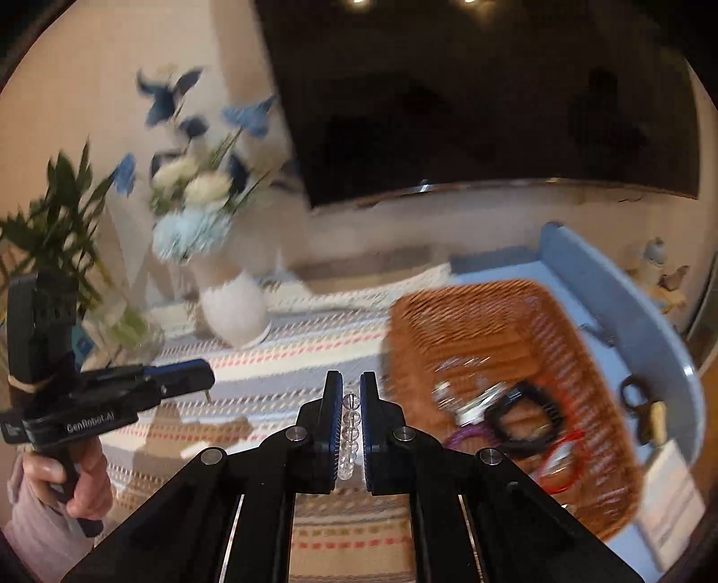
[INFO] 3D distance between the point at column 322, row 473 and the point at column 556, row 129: 41.1 centimeters.
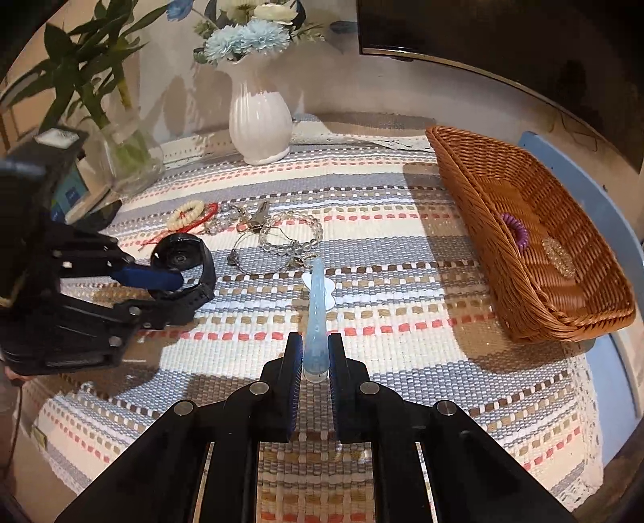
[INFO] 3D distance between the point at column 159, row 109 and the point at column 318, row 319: 54.1 centimeters.
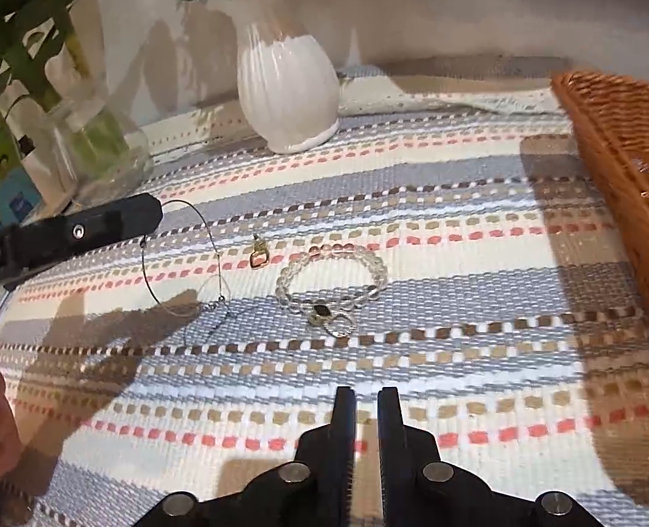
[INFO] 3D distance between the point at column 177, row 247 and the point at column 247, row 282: 9.6 centimeters.
